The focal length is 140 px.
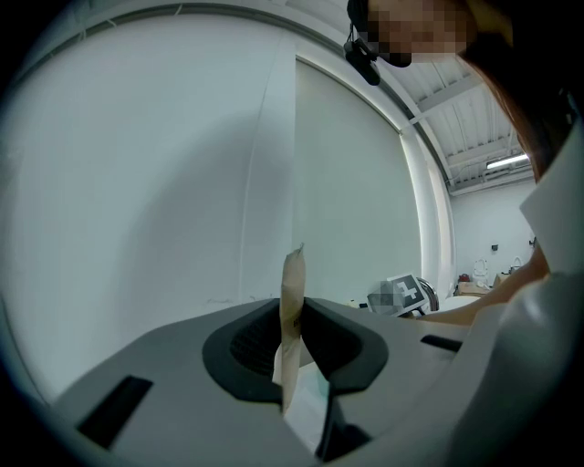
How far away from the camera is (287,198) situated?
0.283 meters

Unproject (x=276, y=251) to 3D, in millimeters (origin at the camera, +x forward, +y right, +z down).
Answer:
(260, -31, 36)

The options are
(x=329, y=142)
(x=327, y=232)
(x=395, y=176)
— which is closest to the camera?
(x=327, y=232)

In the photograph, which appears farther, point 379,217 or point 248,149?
point 379,217

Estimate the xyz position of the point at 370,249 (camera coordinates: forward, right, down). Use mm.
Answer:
(656, 401, 89)

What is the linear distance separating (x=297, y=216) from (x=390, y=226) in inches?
27.27

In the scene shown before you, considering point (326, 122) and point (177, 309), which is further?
point (326, 122)

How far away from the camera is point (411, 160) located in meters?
1.262

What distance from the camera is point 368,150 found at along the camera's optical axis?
0.800 metres

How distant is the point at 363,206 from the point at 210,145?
2.290 feet

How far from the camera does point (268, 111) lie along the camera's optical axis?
0.289 meters

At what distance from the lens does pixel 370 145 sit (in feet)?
2.712

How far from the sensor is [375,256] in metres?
0.675

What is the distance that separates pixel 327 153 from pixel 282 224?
0.525 meters

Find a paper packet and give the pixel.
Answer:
(293, 297)

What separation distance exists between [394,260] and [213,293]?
1.002 meters

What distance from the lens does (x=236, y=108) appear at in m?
0.254

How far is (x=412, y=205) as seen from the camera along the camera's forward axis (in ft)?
3.579
